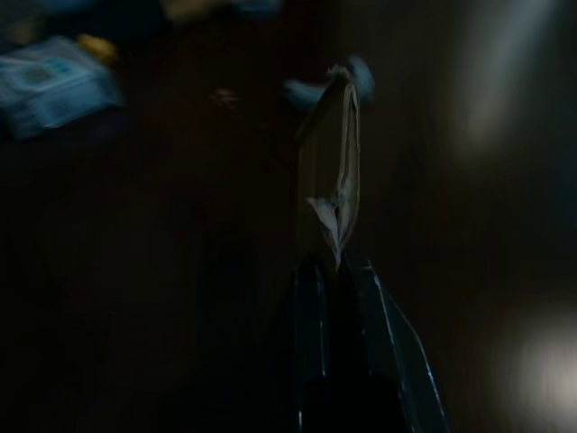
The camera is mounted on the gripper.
Query: Any idea how far the surface at (312, 338) is from the surface at (27, 124)?
A) 15 in B) 10 in
Result: B
Query: please estimate depth for the surface at (459, 280)
A) 6 in B) 3 in
Result: A
Query: How far away from the viewer does the surface at (312, 338) sit?
A) 2 in B) 3 in
Result: B
